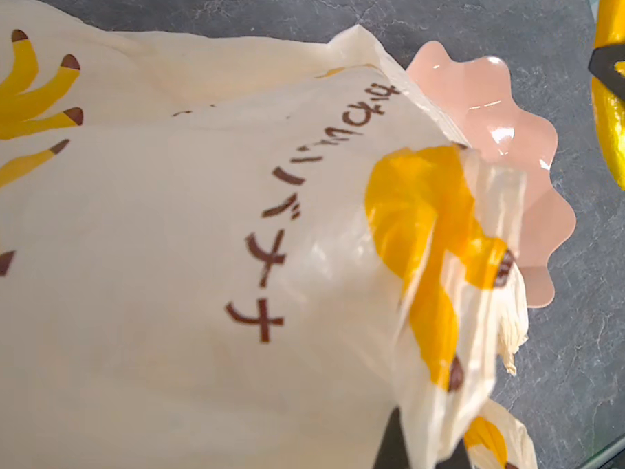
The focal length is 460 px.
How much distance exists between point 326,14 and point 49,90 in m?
0.308

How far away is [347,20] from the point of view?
1.459ft

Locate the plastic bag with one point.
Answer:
(71, 273)

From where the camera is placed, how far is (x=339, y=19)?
0.441 meters

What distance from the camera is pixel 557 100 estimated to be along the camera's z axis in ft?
1.913

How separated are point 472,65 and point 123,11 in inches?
12.15

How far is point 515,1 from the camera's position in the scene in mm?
579

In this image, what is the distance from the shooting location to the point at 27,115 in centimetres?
18.0

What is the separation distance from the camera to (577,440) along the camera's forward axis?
1.575 feet

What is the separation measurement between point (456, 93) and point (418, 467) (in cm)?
42.9

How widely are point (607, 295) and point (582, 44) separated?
379 millimetres

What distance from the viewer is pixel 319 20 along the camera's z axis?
43.1 cm

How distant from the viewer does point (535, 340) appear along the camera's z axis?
48.1 cm

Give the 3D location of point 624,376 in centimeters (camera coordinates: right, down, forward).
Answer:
(39.3, 17.0, 53.6)

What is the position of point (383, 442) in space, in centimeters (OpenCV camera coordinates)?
(1.4, 3.4, 8.6)
